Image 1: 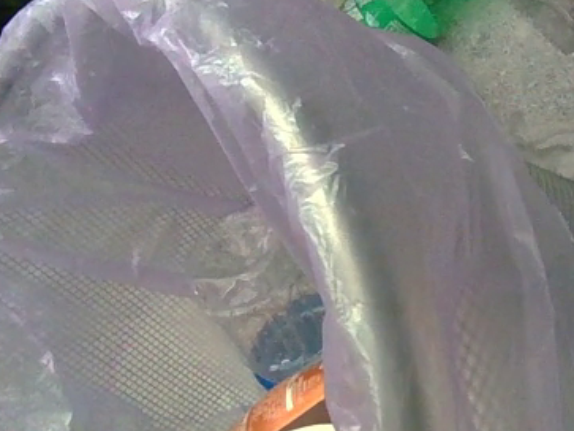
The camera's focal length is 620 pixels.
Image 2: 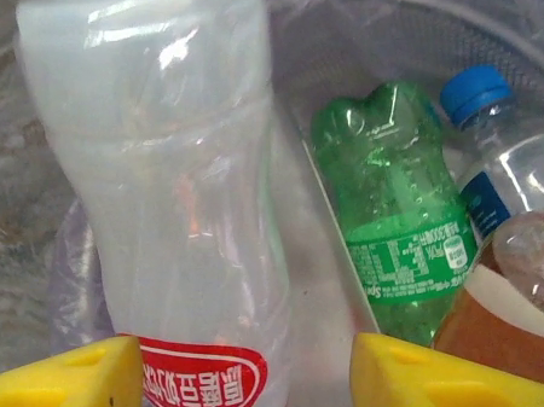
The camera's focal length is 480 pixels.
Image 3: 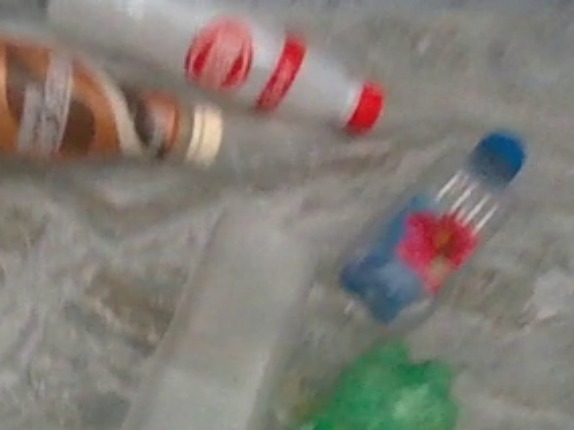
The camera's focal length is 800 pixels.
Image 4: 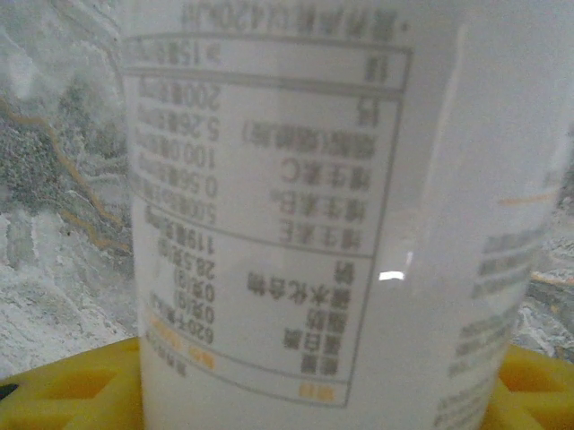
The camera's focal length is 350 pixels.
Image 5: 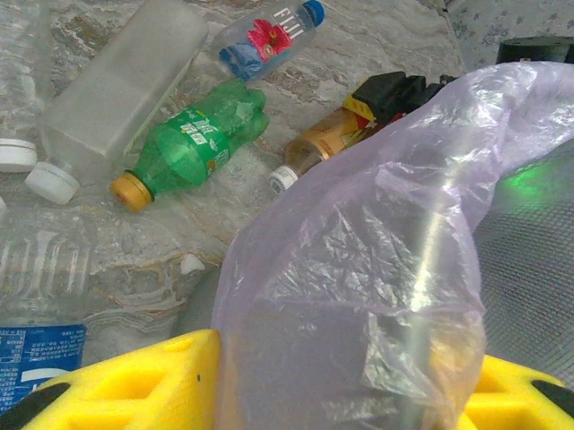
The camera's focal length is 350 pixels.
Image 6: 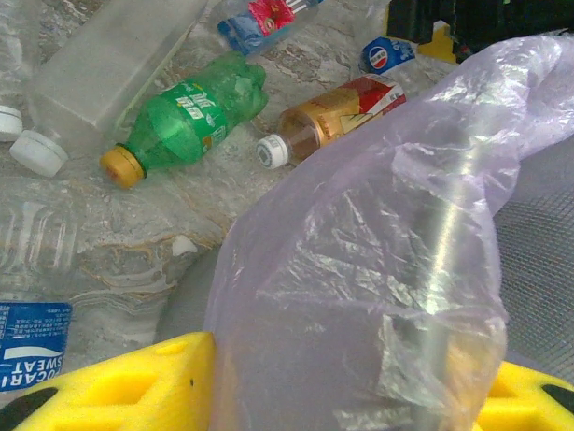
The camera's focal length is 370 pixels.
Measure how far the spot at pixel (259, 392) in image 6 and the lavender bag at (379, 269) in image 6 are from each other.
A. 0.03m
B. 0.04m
A.
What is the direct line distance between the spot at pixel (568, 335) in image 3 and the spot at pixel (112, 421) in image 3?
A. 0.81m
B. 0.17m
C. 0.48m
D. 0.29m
D.
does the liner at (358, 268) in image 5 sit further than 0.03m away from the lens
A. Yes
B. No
A.
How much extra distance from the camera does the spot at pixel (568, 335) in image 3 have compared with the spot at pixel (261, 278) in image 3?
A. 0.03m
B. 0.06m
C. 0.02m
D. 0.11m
D.
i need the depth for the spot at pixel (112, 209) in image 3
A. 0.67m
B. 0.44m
B.
